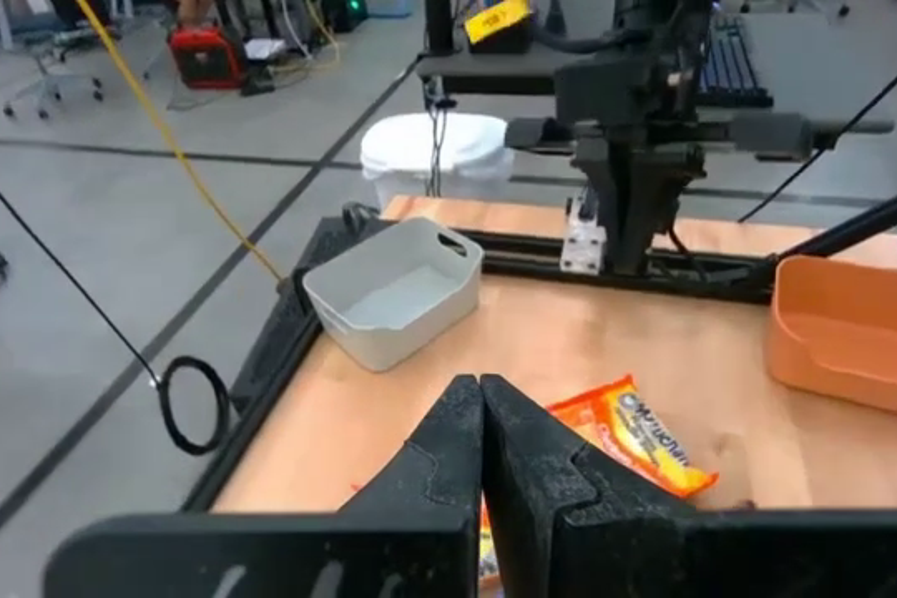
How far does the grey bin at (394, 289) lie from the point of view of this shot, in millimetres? ~720mm
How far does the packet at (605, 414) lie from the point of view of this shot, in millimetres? ~514mm
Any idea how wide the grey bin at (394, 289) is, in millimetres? ~207mm
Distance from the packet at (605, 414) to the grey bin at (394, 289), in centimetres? ~32.4cm
